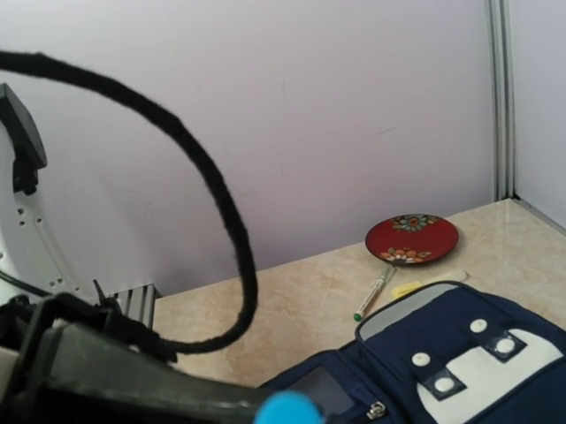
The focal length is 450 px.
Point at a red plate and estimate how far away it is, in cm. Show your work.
Position in the image: (413, 239)
Opposite edges: (365, 243), (458, 236)
Size in pixels = √((458 − 365)² + (243 − 236)²) = 93 px
Actual size ≈ 15.8 cm
Depth = focal length × actual size / size in pixels = 450 × 15.8 / 93 = 76.5 cm
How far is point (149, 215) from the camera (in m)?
0.774
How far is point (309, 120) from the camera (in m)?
0.755
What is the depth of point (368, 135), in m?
0.786
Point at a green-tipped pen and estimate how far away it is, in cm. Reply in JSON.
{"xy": [371, 294], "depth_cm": 66.5}
